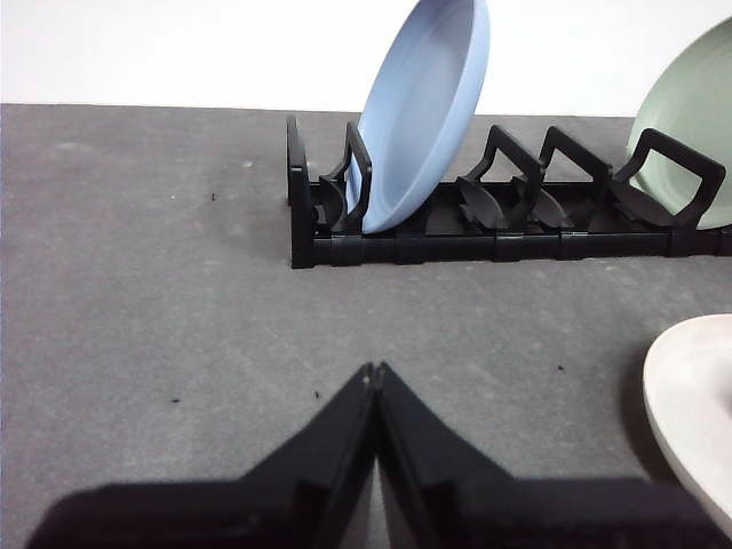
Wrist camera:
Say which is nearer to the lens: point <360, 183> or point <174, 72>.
Point <360, 183>.

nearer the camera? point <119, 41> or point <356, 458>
Point <356, 458>.

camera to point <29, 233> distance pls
Roughly 0.393m.

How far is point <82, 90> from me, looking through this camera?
Roughly 0.652m.

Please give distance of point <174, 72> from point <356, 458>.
Roughly 0.682m.

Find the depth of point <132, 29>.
Roughly 0.625m.

